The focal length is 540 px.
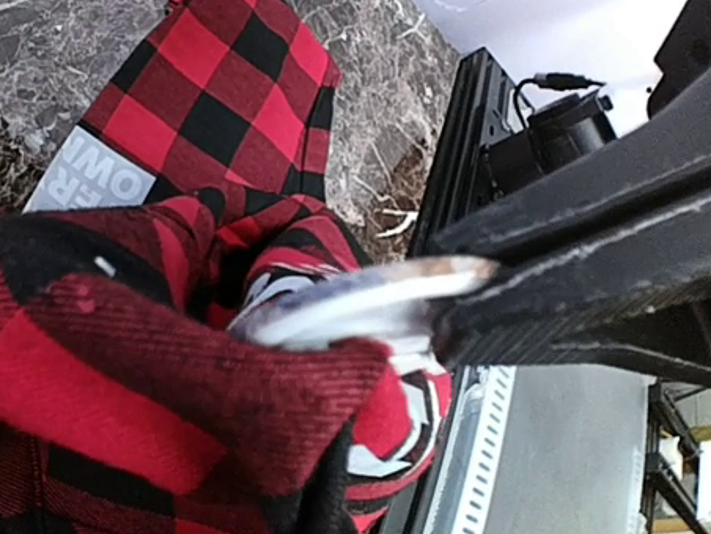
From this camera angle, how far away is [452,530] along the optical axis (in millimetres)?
362

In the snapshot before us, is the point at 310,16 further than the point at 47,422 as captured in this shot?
Yes

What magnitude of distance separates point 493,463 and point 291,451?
39.4 centimetres

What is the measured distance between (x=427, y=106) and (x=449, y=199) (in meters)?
0.097

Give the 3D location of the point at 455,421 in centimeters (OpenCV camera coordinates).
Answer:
(7.7, 11.6, 39.6)

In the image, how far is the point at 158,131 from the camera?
0.283m

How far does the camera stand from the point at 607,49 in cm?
60.2

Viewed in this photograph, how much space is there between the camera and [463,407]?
0.407 metres

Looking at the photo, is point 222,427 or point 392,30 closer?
point 222,427

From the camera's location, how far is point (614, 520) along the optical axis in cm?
57.0

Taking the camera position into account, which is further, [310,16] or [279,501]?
[310,16]

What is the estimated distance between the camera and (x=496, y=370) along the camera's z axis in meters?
0.450

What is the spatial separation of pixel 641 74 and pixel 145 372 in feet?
2.406

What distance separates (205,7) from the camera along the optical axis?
0.311 meters

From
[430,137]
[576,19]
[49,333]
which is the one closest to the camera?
[49,333]

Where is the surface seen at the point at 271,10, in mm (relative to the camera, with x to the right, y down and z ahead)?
(-57, -182, 352)

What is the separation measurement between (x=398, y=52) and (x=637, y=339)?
0.468 metres

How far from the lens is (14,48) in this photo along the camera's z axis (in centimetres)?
23.3

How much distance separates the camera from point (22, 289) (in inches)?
2.40

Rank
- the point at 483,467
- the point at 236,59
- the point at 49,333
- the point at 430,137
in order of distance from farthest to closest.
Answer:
the point at 430,137 → the point at 483,467 → the point at 236,59 → the point at 49,333

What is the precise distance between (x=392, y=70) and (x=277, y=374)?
454 mm

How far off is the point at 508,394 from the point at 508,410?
0.014 meters

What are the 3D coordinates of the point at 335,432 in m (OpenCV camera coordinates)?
(-0.002, 0.022, 0.068)
